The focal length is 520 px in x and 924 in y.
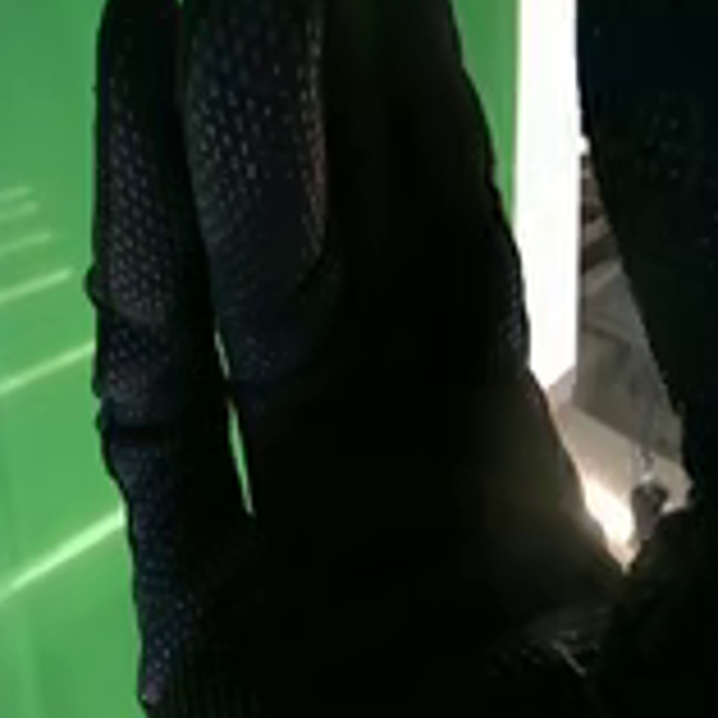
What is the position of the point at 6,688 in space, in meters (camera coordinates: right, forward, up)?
(-0.477, 0.695, -0.250)

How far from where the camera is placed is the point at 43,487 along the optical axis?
694 millimetres

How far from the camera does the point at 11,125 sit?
0.63 meters

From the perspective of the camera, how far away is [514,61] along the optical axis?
1.06m

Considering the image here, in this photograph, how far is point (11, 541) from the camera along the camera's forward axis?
680 mm

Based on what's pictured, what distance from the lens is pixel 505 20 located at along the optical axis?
103.3 centimetres

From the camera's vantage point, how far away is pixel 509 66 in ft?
3.46

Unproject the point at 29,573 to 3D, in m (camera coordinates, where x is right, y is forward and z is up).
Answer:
(-0.448, 0.695, -0.164)

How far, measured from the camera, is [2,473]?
66.6cm

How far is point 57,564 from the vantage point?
28.04 inches

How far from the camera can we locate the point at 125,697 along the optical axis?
78.7 cm
